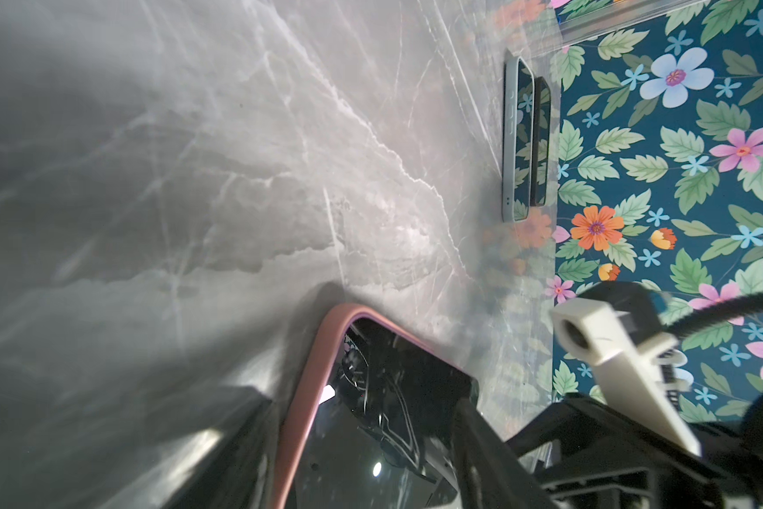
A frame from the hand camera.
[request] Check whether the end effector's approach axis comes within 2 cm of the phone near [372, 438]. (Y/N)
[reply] N
